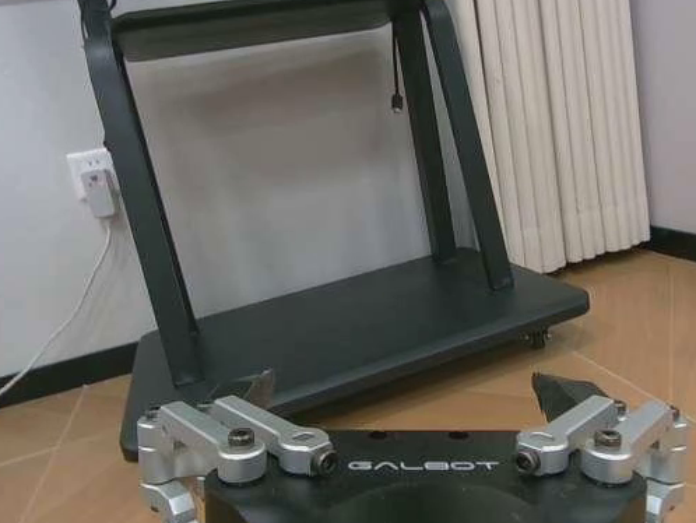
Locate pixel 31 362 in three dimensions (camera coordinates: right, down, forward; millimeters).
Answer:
(-586, 188, 1044)

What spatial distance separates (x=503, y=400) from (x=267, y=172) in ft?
2.074

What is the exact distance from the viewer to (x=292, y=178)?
1.112 metres

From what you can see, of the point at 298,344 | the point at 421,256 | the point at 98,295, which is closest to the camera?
the point at 298,344

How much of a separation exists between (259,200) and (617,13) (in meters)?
0.801

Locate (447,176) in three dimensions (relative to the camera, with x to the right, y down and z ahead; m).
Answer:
(0.207, -0.175, 1.122)

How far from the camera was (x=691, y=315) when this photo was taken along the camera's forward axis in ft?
2.870

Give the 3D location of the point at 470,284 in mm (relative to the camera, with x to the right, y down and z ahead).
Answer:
(218, 41, 963)

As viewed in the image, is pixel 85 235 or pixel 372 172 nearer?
pixel 85 235

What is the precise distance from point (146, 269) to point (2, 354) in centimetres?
48.3

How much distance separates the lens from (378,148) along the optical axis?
114.3 cm

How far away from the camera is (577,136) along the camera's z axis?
1077mm

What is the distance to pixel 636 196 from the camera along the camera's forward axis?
1133 mm

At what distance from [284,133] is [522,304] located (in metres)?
0.568

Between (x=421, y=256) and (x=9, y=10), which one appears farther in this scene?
(x=421, y=256)

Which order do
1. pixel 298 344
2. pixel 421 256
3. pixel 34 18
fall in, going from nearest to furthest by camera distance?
pixel 298 344
pixel 34 18
pixel 421 256

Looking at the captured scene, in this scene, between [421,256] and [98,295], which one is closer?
[98,295]

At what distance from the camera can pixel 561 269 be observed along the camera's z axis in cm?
118.3

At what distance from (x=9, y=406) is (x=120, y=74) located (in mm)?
689

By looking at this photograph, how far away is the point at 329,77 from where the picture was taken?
3.574 ft

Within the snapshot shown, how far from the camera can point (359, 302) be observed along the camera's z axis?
988 millimetres

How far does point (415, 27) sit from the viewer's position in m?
0.988

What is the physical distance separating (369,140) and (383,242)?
0.719 ft
